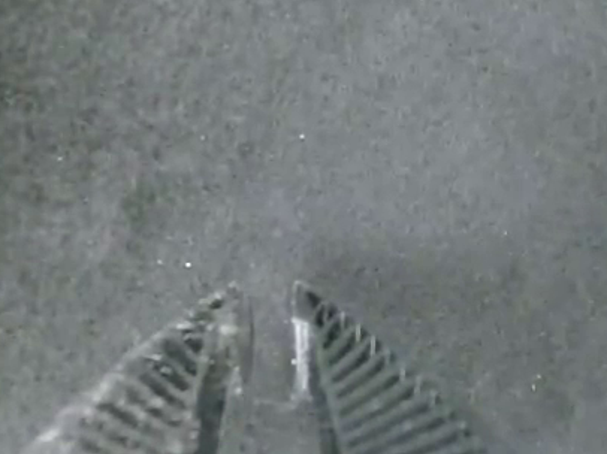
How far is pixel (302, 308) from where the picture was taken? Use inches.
4.9 inches
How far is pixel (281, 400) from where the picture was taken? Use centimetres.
16.0 centimetres
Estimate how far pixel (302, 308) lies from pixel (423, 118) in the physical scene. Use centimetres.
5.9 centimetres
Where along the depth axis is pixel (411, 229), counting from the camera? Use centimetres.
16.1 centimetres
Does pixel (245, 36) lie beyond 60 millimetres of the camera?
yes
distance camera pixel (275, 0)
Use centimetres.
14.9 centimetres
